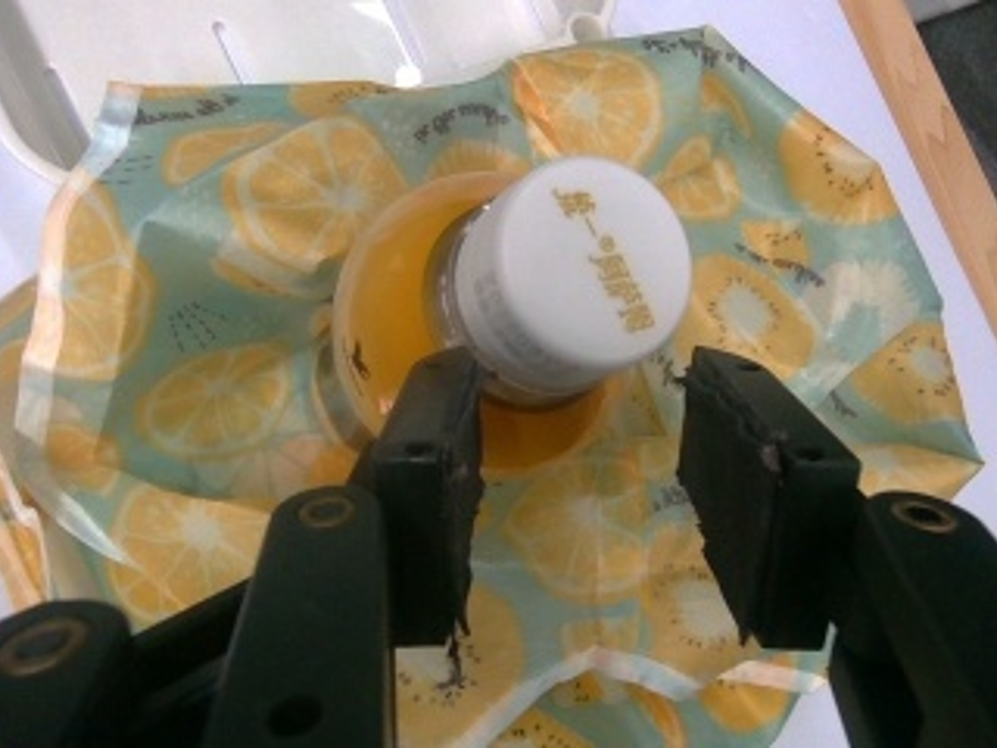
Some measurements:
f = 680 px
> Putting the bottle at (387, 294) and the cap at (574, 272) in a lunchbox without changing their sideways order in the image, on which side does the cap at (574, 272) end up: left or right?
right
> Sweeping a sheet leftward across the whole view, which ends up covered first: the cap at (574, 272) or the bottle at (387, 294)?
the cap
